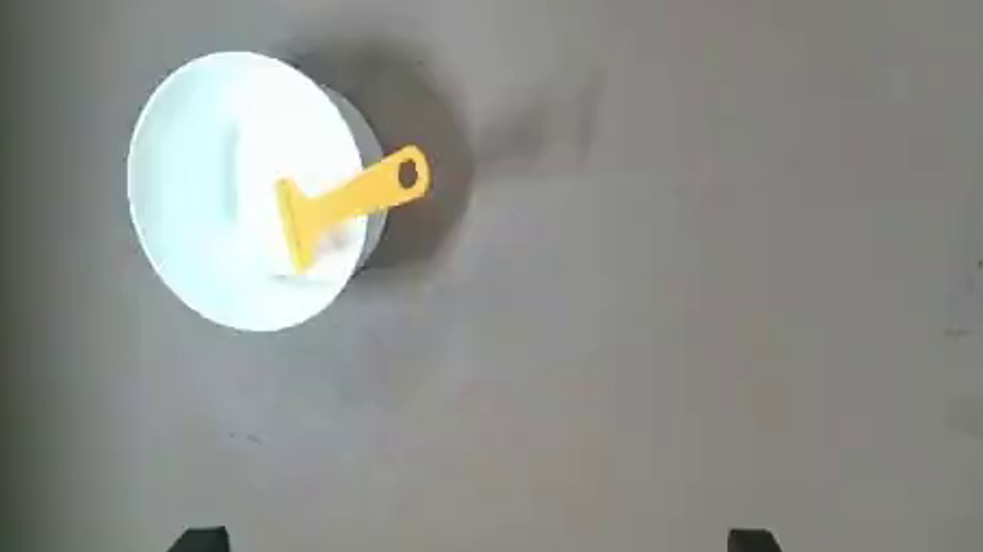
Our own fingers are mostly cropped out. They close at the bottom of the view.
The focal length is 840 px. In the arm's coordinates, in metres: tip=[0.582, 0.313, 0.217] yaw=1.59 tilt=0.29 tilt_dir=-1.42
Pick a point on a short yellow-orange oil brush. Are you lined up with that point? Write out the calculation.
Short yellow-orange oil brush: at (345, 202)
Going straight down, the gripper lands at: (657, 297)
Offset right in the image ≈ -0.119 m
Offset up in the image ≈ 0.043 m
Image right, in the arm's axes = (cos(yaw), sin(yaw)) = (cos(1.59), sin(1.59)) = (-0.019, 1.000)
Image up, in the arm's axes = (-sin(yaw), cos(yaw)) = (-1.000, -0.019)
Move = offset right × image right + offset up × image up = -0.119 × (-0.019, 1.000) + 0.043 × (-1.000, -0.019) = (-0.041, -0.120) m
Goal = tip + move = (0.582, 0.313) + (-0.041, -0.120) = (0.541, 0.193) m
Distance to move = √((-0.041)² + (-0.120)²) = 0.127 m
Lined up (within 0.02 m)? 0.127 ≥ 0.02, so no
